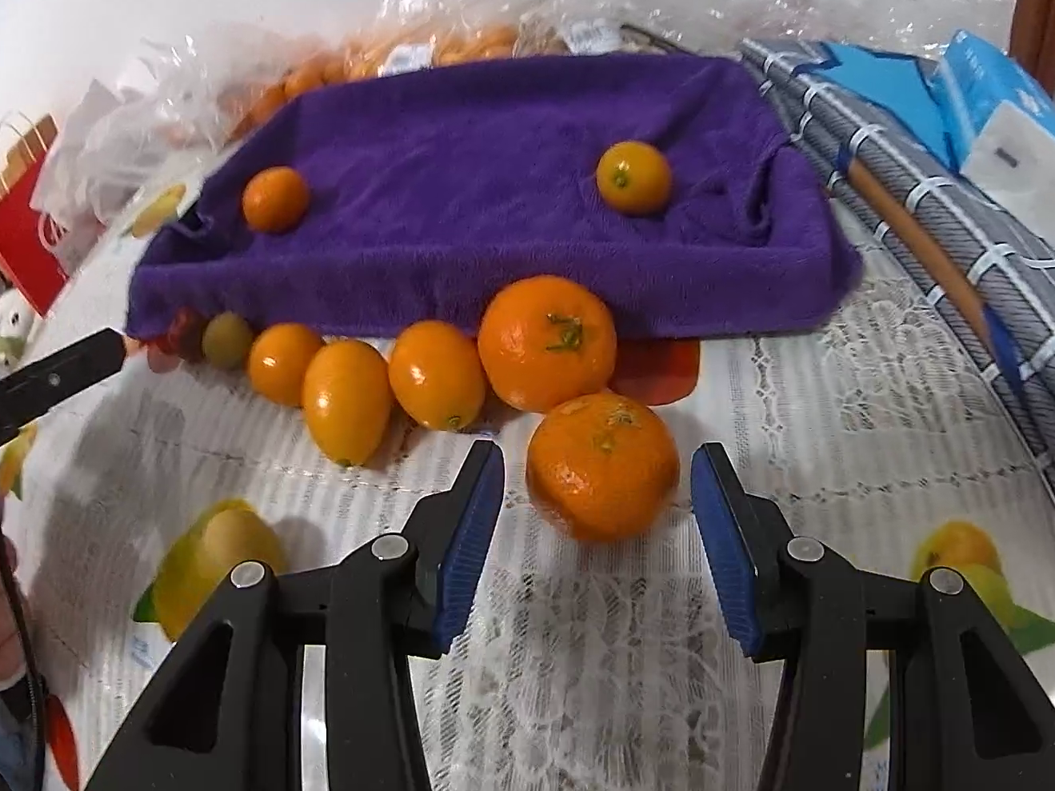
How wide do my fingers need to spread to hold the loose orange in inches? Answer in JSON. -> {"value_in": 1.6}
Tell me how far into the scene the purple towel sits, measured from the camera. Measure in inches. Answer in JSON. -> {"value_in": 9.1}
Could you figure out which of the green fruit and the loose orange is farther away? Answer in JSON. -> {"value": "green fruit"}
